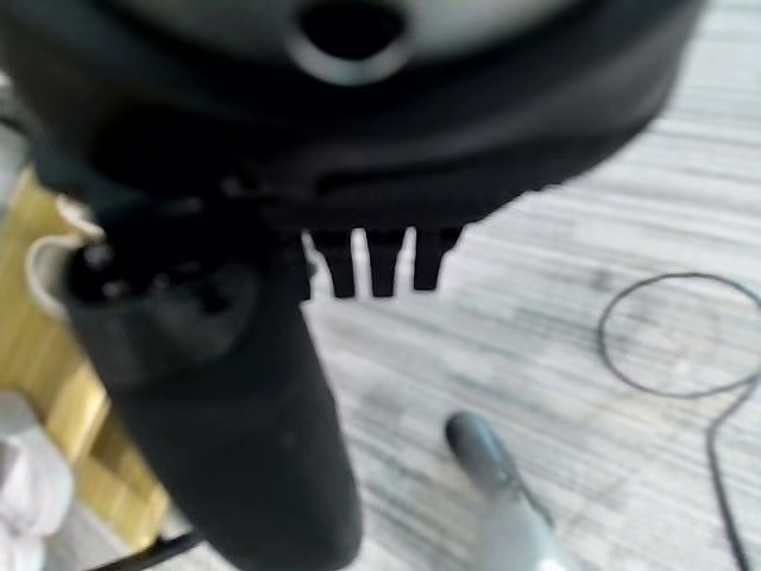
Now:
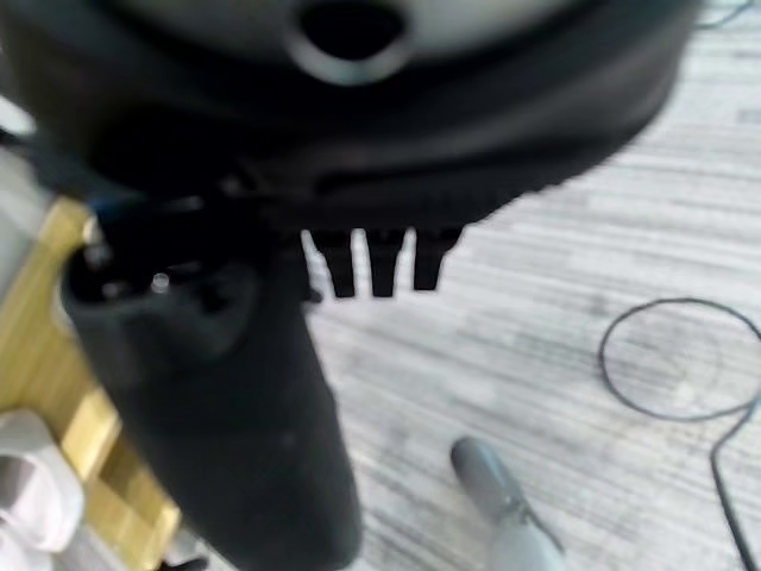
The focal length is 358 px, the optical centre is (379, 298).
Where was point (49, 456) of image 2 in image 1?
[34, 438]
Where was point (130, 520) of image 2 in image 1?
[123, 496]
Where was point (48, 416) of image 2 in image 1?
[31, 396]
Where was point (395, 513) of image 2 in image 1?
[389, 485]
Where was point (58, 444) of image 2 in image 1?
[44, 424]
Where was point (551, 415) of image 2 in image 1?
[547, 391]
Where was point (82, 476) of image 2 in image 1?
[71, 455]
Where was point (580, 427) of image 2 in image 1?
[576, 403]
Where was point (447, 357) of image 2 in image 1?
[444, 331]
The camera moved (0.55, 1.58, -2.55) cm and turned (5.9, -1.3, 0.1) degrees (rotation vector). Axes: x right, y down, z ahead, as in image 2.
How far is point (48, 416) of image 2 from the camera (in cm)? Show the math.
Match in image 1: (31, 396)
Lens distortion: small
Without the rotation = (31, 396) rotated by (-5.9, 1.3, -0.1) degrees = (35, 435)
Disparity in y = 435 - 416 = 19 px
Pixels from centre = 435 - 298 = 137 px
Depth = (focal length * move down - pixels from centre * move ahead) / disparity = (358 * 1.58 - 137 * (-2.55)) / 19 = (565.64 - (-349.35)) / 19 = 914.99 / 19 = 48.2 cm
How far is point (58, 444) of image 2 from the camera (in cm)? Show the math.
Match in image 1: (44, 424)
Lens distortion: small
Without the rotation = (44, 424) rotated by (-5.9, 1.3, -0.1) degrees = (45, 465)
Disparity in y = 465 - 444 = 21 px
Pixels from centre = 465 - 298 = 167 px
Depth = (focal length * move down - pixels from centre * move ahead) / disparity = (358 * 1.58 - 167 * (-2.55)) / 21 = (565.64 - (-425.85)) / 21 = 991.49 / 21 = 47.2 cm
